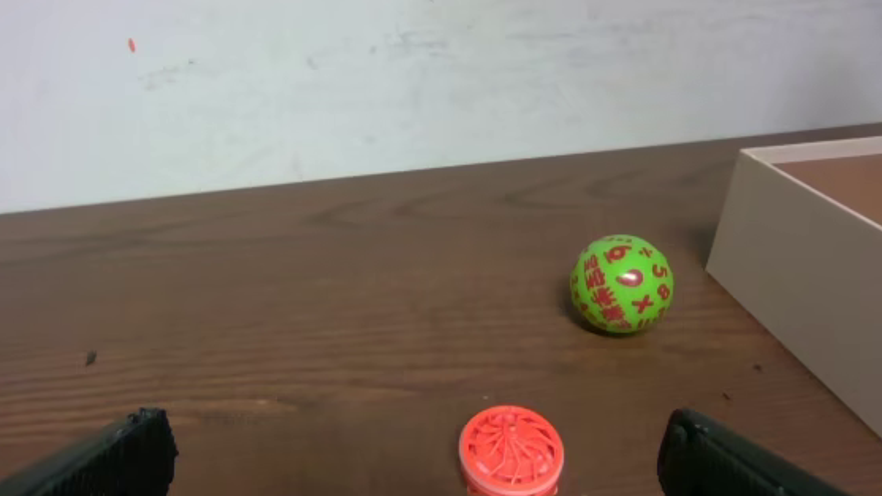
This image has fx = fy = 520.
[INFO] fingertip-to-orange toy distance: 184 millimeters
